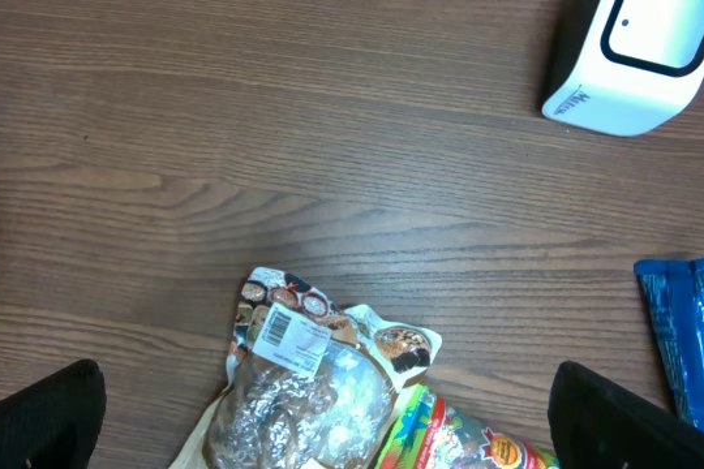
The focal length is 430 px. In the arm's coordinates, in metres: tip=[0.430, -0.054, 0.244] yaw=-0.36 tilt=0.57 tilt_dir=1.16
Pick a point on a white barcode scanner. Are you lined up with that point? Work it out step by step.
White barcode scanner: pixel (636, 44)
Going straight down, the gripper lands at: (310, 314)
Gap right in the picture ≈ 0.228 m
Gap up in the picture ≈ 0.192 m
Picture right, in the arm's axes = (cos(yaw), sin(yaw)) = (cos(-0.36), sin(-0.36)) = (0.936, -0.352)
Picture up, in the arm's axes = (-sin(yaw), cos(yaw)) = (0.352, 0.936)
Move = gap right * picture right + gap up * picture up = 0.228 * (0.936, -0.352) + 0.192 * (0.352, 0.936) = (0.281, 0.099) m
New position = tip + move = (0.430, -0.054) + (0.281, 0.099) = (0.711, 0.045) m
Distance to move = sqrt(0.281^2 + 0.099^2) = 0.298 m
Lined up (within 0.02 m)? 0.298 >= 0.02, so no
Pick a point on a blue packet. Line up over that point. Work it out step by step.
Blue packet: pixel (689, 288)
Going straight down, the gripper lands at: (310, 314)
Gap right in the picture ≈ 0.289 m
Gap up in the picture ≈ 0.020 m
Picture right, in the arm's axes = (cos(yaw), sin(yaw)) = (cos(-0.36), sin(-0.36)) = (0.936, -0.352)
Picture up, in the arm's axes = (-sin(yaw), cos(yaw)) = (0.352, 0.936)
Move = gap right * picture right + gap up * picture up = 0.289 * (0.936, -0.352) + 0.020 * (0.352, 0.936) = (0.278, -0.083) m
New position = tip + move = (0.430, -0.054) + (0.278, -0.083) = (0.708, -0.137) m
Distance to move = sqrt(0.278^2 + (-0.083)^2) = 0.290 m
Lined up already (within 0.02 m)? 0.290 >= 0.02, so no
